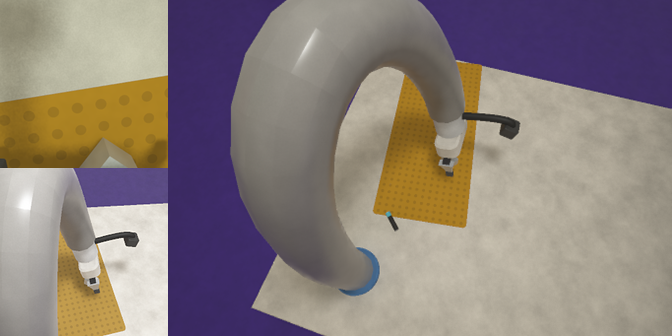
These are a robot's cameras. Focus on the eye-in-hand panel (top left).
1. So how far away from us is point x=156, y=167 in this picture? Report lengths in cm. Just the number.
16
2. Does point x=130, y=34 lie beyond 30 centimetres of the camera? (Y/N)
N
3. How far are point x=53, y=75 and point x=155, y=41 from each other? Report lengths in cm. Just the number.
7
